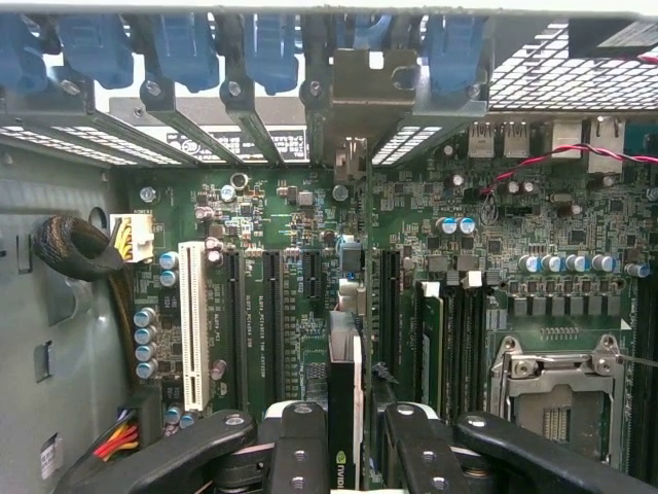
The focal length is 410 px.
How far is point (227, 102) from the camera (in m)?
0.104
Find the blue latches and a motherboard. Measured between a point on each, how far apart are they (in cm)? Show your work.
Blue latches: pixel (186, 46), depth ≈ 8.6 cm
Motherboard: pixel (279, 206), depth ≈ 21.3 cm
Offset in the image plane ≈ 2.1 cm
Depth offset = 21.3 - 8.6 = 12.7 cm
Total distance = sqrt(offset in the image plane^2 + depth offset^2) = sqrt(2.1^2 + 12.7^2) = 12.9 cm
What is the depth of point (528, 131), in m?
0.198
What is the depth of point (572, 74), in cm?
13.2
